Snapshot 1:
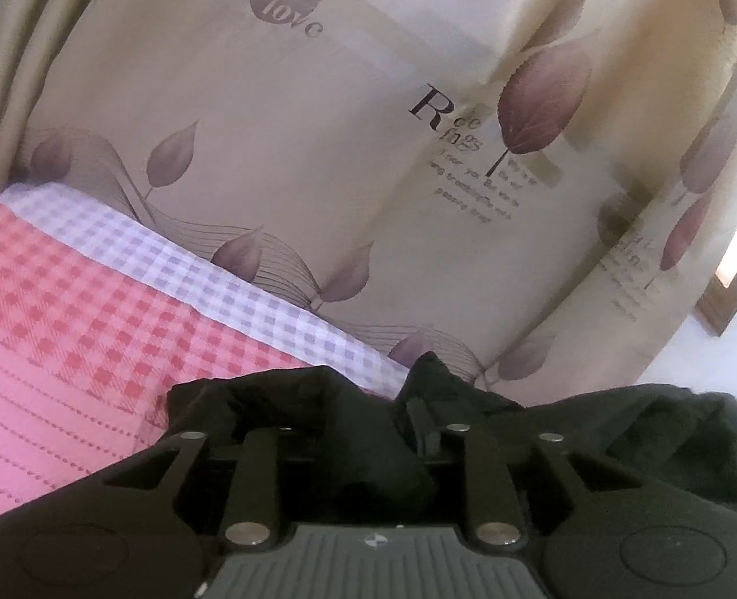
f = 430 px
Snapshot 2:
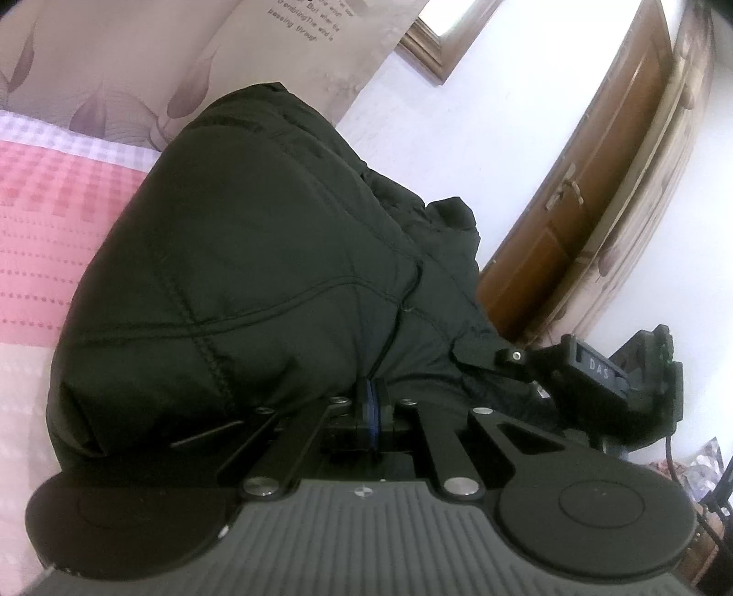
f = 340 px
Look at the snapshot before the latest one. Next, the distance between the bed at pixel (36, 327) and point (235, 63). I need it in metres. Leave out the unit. 0.334
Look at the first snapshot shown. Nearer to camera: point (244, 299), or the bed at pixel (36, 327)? bed at pixel (36, 327)
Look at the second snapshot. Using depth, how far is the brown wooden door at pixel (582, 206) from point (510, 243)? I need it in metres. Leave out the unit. 0.400
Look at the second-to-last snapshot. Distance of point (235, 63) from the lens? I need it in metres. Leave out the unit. 0.399
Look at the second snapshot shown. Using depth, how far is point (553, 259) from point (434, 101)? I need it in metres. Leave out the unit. 0.834
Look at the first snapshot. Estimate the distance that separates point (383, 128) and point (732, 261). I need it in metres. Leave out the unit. 0.595
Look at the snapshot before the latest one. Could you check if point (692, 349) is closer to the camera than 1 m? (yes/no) yes
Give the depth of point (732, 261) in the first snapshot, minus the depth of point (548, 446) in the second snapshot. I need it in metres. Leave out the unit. 0.430
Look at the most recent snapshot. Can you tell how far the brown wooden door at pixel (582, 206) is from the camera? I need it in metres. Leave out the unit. 0.987
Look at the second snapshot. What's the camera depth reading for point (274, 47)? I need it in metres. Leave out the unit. 0.328
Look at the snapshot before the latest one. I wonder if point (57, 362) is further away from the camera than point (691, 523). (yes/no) yes
